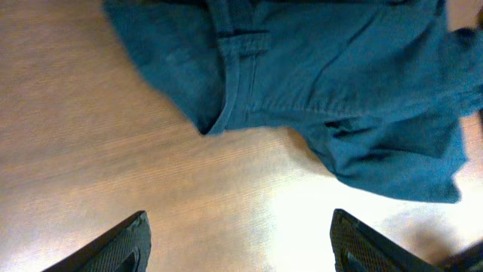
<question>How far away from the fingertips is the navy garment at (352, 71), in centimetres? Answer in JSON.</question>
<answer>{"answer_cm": 18}</answer>
